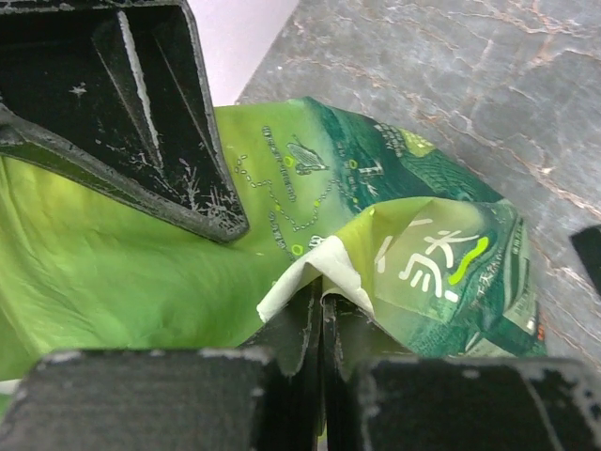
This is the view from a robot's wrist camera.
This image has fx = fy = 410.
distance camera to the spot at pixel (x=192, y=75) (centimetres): 13.5
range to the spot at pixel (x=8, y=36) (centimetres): 9.9
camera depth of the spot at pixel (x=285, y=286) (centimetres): 10.9
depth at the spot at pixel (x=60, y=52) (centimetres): 11.1
